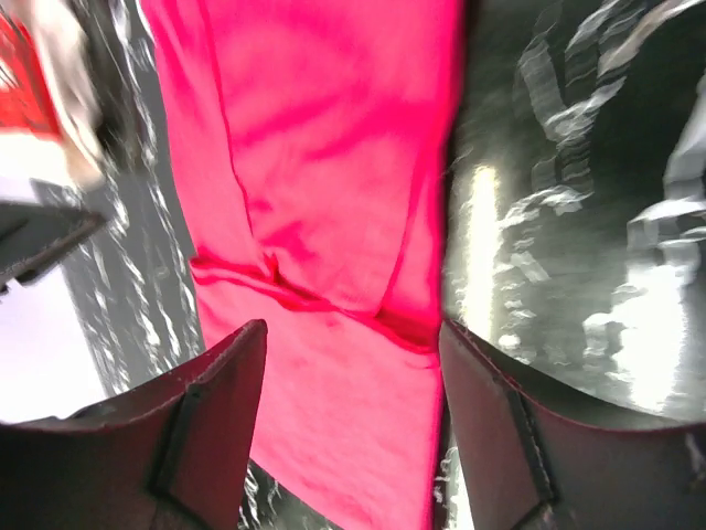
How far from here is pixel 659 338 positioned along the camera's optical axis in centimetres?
18.5

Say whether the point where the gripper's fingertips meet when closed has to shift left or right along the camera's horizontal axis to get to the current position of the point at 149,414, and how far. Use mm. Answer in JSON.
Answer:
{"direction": "left", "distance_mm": 31}

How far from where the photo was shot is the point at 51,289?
2.186 feet

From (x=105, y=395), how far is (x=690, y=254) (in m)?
0.833

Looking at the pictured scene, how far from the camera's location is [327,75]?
23.3 centimetres

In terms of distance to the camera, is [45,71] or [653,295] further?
[45,71]

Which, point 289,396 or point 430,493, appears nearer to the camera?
point 430,493

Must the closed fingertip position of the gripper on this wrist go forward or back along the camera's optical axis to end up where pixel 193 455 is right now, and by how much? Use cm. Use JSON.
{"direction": "back", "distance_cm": 6.8}

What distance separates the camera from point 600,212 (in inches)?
7.18

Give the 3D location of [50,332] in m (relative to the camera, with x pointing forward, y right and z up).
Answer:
(0.682, -0.491, -0.101)

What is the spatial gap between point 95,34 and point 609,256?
427 mm

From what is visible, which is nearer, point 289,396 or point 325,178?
point 325,178

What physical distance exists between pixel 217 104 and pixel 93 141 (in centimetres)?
19.9

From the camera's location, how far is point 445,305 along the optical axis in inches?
9.72

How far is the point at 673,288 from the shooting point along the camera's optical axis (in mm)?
176

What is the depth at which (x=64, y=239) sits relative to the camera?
11.23 inches

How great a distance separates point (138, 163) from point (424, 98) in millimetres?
305

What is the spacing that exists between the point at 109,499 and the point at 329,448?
0.303 meters

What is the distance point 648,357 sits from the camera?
19.1cm

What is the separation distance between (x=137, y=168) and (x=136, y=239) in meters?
0.087

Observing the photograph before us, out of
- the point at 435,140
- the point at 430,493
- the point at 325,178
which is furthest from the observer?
the point at 430,493

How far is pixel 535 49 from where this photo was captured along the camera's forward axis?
176 millimetres

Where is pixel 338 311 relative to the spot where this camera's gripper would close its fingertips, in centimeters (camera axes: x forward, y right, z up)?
(13.1, -1.1, -0.8)

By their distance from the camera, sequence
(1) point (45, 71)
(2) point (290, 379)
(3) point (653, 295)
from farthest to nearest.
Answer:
(1) point (45, 71) → (2) point (290, 379) → (3) point (653, 295)

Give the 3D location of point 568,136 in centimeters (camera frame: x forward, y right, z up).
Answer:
(18.0, 8.8, 5.6)

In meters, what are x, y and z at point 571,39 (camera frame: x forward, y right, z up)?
(0.167, 0.084, 0.090)

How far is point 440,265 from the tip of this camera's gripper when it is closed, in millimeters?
103
